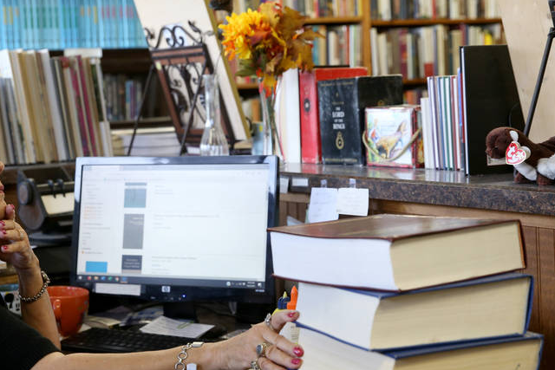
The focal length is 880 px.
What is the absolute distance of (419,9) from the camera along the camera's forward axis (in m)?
4.97

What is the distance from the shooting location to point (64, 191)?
7.85 feet

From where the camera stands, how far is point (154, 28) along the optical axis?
279cm

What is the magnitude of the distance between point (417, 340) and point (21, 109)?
2.20 metres

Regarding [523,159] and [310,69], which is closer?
[523,159]

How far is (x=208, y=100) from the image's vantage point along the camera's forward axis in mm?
2448

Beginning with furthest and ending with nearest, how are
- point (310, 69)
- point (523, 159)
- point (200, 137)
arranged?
point (200, 137) > point (310, 69) > point (523, 159)

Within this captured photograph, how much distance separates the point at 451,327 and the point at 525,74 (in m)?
0.84

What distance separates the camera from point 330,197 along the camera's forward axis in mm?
1833

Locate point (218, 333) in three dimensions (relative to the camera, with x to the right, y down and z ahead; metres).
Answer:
(-0.12, 0.31, 1.84)

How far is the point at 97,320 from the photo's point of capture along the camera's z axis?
2.03 meters

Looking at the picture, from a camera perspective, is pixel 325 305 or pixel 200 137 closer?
pixel 325 305

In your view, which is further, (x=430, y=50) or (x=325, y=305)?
(x=430, y=50)

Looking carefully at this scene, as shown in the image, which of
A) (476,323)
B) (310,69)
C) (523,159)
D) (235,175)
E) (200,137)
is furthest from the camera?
(200,137)

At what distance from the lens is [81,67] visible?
3029 mm

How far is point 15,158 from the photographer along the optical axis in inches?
116

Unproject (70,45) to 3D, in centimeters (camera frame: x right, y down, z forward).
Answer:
(-90, -61, 377)

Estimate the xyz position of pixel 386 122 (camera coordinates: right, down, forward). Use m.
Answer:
(0.25, -0.14, 2.01)

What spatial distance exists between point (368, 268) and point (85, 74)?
2.19 meters

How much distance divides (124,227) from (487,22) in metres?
3.69

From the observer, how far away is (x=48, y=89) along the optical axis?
299 cm

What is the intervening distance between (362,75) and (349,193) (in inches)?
21.0

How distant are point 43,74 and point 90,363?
1924 mm
